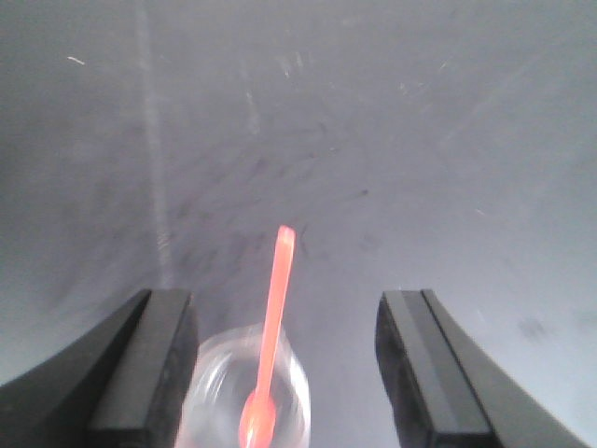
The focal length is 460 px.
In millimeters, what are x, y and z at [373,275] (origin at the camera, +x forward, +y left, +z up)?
(273, -51, -43)

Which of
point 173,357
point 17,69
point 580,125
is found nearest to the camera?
point 173,357

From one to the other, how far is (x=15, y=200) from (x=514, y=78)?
1.121 feet

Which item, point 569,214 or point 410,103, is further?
point 410,103

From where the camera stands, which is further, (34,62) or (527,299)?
(34,62)

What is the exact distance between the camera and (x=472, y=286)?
268mm

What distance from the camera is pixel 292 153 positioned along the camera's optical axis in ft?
0.994

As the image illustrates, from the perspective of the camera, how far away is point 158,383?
0.079 metres

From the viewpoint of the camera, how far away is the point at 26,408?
64 millimetres

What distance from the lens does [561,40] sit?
0.322m

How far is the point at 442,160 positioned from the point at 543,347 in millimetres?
122

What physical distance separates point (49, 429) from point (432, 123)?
0.287 meters

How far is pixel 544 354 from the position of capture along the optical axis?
10.02 inches

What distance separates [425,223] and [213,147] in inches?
5.74

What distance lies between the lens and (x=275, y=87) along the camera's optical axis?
12.64 inches

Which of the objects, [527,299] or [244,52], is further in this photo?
[244,52]

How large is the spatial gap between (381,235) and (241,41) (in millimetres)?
174

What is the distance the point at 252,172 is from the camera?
30.0cm

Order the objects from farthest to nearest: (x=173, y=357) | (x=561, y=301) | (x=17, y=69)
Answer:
(x=17, y=69) > (x=561, y=301) > (x=173, y=357)

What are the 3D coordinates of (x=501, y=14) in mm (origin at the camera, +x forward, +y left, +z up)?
(332, -153, 136)

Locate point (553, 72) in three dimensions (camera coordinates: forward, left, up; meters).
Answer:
(0.313, -0.179, 0.089)

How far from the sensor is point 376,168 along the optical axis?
0.296 meters
